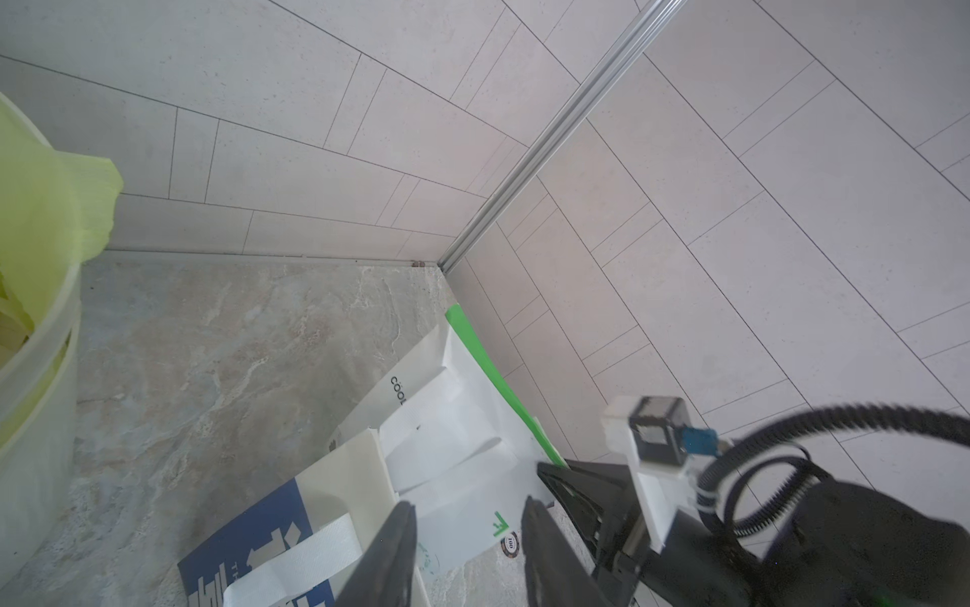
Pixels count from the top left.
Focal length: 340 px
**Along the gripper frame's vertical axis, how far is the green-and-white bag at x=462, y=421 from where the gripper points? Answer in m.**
0.146 m down

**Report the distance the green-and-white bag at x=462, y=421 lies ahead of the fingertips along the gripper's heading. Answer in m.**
0.191 m

